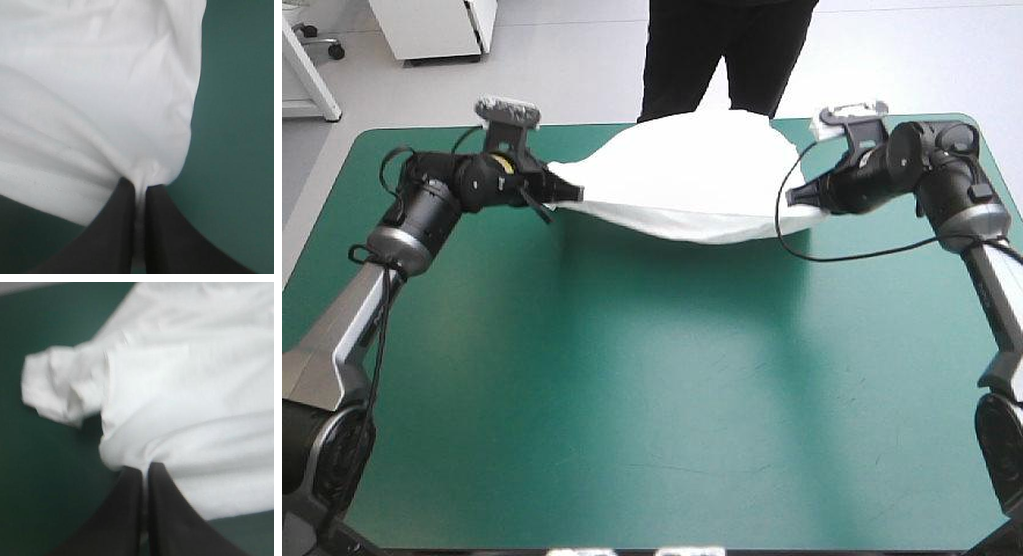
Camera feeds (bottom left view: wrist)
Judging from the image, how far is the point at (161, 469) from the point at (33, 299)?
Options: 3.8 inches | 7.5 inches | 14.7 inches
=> 14.7 inches
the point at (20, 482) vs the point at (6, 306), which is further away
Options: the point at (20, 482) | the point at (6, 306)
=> the point at (6, 306)
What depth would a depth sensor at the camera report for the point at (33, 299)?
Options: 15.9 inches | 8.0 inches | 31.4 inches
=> 15.9 inches
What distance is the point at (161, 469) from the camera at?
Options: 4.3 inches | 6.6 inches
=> 4.3 inches
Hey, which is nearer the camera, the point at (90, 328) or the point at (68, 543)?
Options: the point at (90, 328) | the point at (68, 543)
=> the point at (68, 543)
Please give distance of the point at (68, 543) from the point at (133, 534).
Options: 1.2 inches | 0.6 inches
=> 0.6 inches
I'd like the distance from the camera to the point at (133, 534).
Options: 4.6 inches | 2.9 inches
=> 2.9 inches
